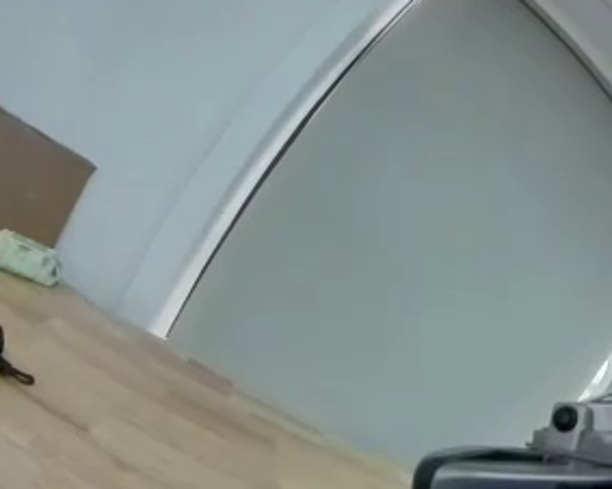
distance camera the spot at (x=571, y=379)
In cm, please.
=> 99.9 cm
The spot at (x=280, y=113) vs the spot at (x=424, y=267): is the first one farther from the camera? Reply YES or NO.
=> NO
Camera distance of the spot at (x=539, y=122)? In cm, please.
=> 105.3 cm
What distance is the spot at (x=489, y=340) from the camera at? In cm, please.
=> 99.2 cm
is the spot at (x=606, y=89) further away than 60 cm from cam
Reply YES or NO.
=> YES
